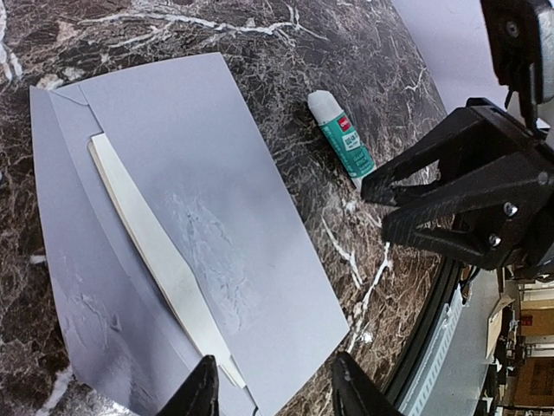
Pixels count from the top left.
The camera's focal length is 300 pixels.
If the image centre were the origin and the x-axis pointed right, would the envelope's x value be positive or negative?
A. positive B. negative
B.

If the envelope is the target, is a leftward correction in the camera view the wrong move?
A. no B. yes
A.

